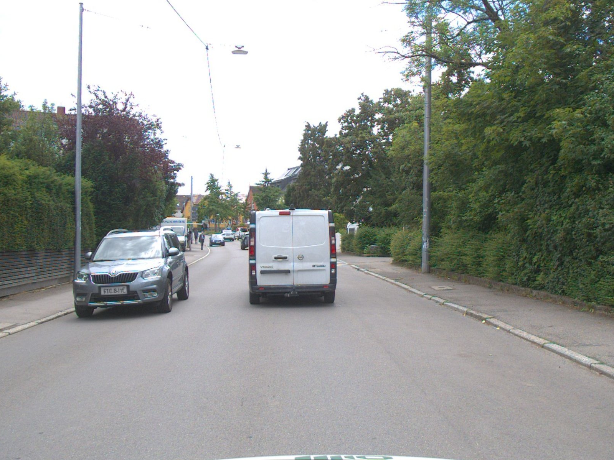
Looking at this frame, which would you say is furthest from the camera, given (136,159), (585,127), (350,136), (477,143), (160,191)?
(350,136)

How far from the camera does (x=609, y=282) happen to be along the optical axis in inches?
432

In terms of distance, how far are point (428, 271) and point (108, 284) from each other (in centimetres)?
1398

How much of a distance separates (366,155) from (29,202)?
30.5m

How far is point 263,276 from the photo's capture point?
482 inches

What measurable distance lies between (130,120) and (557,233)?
55.2ft

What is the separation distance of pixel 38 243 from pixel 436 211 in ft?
46.7

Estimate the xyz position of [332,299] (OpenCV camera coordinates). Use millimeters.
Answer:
(526, 1380, 12956)

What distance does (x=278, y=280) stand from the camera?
1231 cm

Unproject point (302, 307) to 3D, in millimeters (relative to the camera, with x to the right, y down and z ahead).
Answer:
(-95, 1489, 12503)

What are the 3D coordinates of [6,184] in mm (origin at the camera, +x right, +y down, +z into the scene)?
(-6951, -994, 14398)

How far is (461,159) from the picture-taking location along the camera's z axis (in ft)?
67.4

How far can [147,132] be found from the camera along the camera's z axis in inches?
920

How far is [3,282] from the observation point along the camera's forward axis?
46.6ft

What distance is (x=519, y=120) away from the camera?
544 inches

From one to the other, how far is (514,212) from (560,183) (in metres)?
1.34

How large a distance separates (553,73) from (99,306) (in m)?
10.3

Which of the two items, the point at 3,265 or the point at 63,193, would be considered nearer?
the point at 3,265

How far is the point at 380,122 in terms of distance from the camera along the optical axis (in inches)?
1687

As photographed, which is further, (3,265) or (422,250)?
(422,250)

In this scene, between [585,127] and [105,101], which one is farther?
[105,101]

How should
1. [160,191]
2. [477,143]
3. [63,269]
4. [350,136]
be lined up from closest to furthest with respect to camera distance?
[477,143] → [63,269] → [160,191] → [350,136]

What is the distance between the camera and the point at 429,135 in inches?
908
